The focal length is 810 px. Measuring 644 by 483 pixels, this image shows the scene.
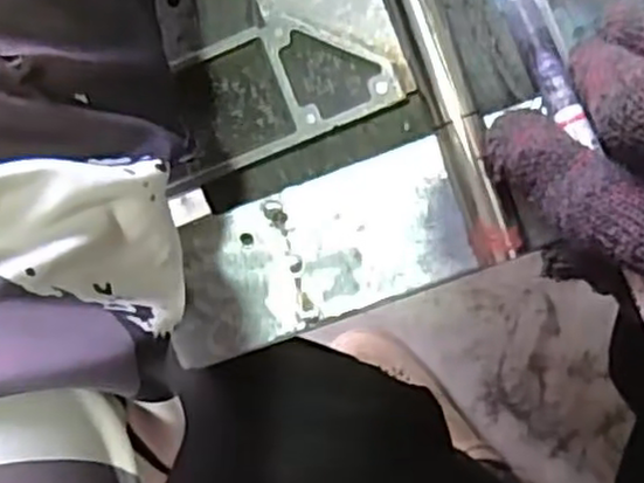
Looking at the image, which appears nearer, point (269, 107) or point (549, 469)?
point (269, 107)

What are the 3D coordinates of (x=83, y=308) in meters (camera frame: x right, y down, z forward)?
(-0.054, 0.015, 0.192)

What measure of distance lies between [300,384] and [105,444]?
0.162 meters

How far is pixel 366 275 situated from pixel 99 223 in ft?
0.374

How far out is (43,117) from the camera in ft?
0.664

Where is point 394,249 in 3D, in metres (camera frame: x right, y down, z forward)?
(0.027, 0.003, 0.290)

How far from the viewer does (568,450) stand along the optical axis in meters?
0.690

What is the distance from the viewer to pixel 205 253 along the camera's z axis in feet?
0.989

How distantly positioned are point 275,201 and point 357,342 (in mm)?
415

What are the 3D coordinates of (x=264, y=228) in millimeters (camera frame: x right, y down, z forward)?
(-20, -5, 297)

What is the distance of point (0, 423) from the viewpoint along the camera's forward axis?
163mm

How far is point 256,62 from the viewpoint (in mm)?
299

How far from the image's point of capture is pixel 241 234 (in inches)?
11.71

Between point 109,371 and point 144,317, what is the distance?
2.3 centimetres

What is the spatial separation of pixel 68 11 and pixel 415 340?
0.542 meters

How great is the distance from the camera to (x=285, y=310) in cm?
29.8

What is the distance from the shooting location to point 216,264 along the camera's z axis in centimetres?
30.0

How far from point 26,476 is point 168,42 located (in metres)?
0.193

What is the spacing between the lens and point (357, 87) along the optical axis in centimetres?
28.9

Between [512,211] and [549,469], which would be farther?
[549,469]
